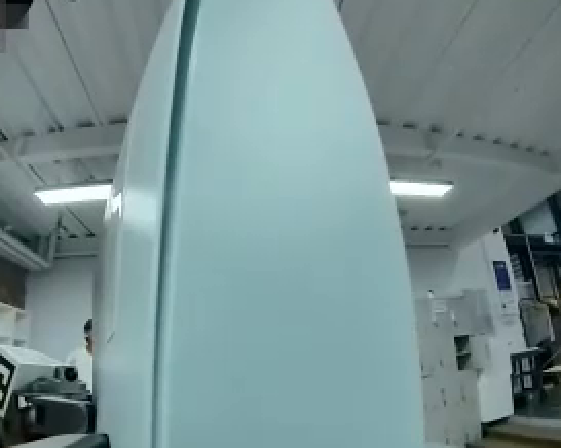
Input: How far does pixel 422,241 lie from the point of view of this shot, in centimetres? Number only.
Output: 473.1
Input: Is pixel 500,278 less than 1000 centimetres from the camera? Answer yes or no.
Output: yes
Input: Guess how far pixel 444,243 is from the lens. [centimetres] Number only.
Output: 480.1
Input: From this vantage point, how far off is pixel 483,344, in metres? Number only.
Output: 3.524
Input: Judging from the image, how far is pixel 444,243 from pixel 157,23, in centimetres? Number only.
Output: 480.6
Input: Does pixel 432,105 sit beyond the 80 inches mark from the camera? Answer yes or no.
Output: yes
